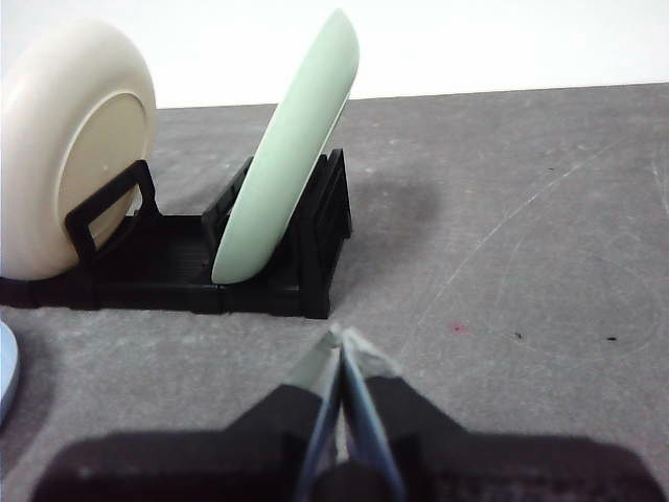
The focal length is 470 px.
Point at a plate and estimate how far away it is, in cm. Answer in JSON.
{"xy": [303, 120], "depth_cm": 24.0}
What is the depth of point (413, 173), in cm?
50.6
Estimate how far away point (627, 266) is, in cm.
33.8
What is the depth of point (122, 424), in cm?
26.9
